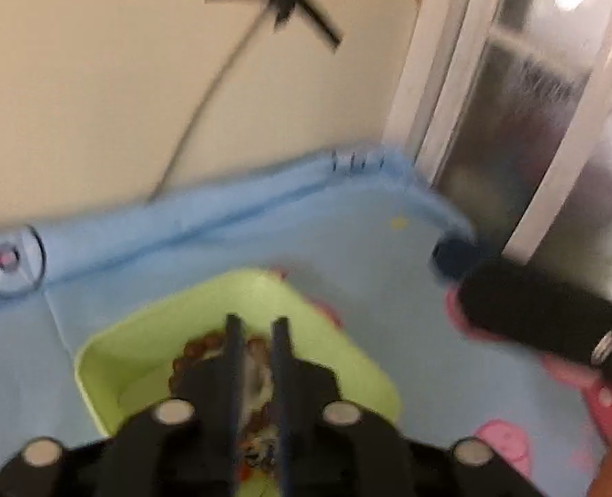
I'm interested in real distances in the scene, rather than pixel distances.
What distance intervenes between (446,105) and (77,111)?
504 millimetres

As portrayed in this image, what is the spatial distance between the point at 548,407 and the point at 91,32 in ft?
1.711

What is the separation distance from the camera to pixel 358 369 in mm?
295

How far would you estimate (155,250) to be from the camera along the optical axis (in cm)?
39.8

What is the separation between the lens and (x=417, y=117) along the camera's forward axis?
1.964ft

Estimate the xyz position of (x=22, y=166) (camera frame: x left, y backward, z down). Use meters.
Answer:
(0.234, -0.292, -0.068)

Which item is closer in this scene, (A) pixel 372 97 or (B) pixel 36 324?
(B) pixel 36 324

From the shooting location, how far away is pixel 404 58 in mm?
556

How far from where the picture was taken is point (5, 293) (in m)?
0.297

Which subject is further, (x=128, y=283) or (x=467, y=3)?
(x=467, y=3)

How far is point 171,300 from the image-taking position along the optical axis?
0.295 meters

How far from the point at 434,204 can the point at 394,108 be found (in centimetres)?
16.6

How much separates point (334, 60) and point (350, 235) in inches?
8.17

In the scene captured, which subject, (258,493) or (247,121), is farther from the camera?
(247,121)

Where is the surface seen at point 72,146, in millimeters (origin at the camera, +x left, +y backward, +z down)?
(198, -318, -88)

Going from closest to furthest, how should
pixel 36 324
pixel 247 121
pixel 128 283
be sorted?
1. pixel 36 324
2. pixel 128 283
3. pixel 247 121

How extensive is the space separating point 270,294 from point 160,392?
0.114 meters

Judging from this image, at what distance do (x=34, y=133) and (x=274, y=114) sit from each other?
0.851 ft

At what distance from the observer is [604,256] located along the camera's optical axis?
1.528 ft

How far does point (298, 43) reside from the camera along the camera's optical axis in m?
0.419

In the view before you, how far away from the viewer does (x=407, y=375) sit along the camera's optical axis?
35.2 centimetres

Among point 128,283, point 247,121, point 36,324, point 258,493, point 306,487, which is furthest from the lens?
point 247,121

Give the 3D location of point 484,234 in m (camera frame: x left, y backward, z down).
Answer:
(-0.288, -0.641, -0.020)
